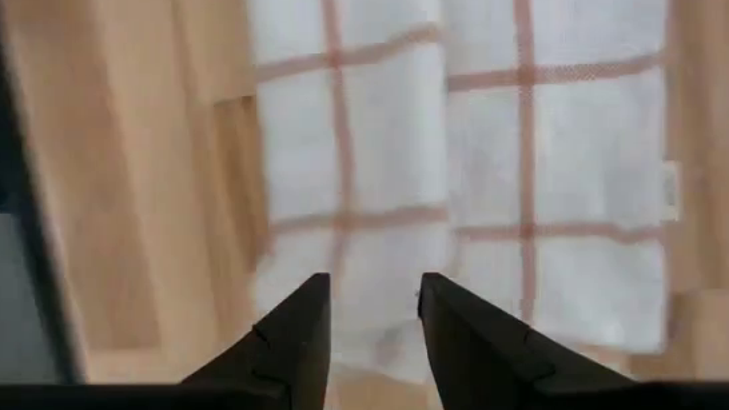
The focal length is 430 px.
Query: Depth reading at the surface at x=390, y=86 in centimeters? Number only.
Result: 19.3
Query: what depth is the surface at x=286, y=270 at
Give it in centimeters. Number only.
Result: 20.4
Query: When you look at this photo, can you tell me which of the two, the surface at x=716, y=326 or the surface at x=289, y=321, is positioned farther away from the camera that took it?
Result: surface at x=716, y=326
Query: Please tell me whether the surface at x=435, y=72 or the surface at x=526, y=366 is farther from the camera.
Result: surface at x=435, y=72
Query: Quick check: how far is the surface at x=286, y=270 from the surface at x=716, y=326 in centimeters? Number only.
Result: 19.1
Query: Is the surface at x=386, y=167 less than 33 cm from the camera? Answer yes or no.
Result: Yes.
